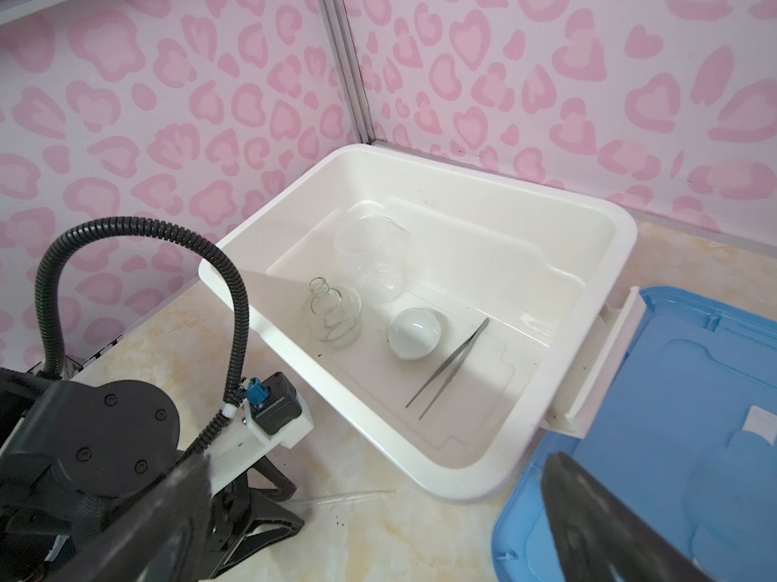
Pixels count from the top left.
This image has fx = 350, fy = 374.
Estimate the left/right move needed to align the gripper with the white bin @ (470, 471). I need it in millimeters. Tell me briefly.
=> 49 millimeters to the right, roughly.
Report the distance the white bin @ (470, 471) lies ahead of the fingertips along the gripper's heading. I need it in millimeters. Tell me briefly.
=> Looks like 49 millimeters.
Horizontally speaking, is the flask @ (333, 315) right of the tool tip? True or false?
=> false
